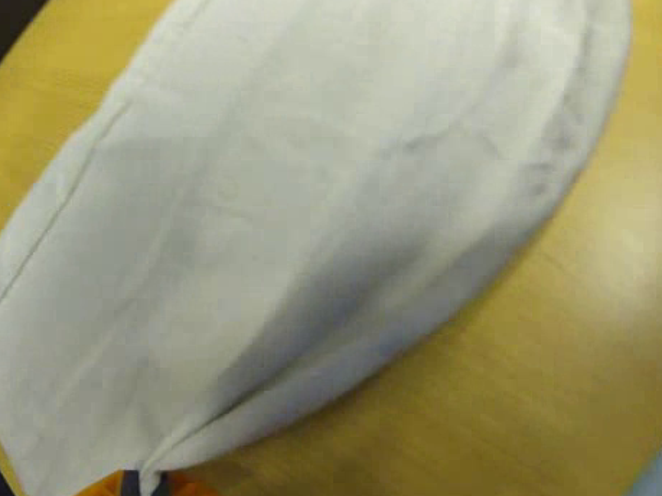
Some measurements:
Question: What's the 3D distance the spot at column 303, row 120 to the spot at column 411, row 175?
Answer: 7.5 centimetres

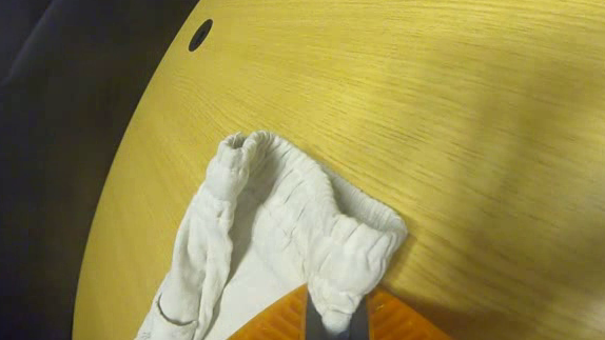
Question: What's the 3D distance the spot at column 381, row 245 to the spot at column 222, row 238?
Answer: 10.2 centimetres

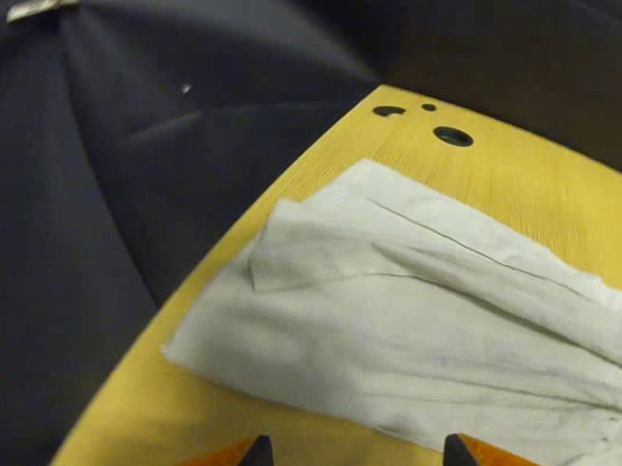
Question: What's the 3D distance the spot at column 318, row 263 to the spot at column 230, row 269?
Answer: 5.9 centimetres

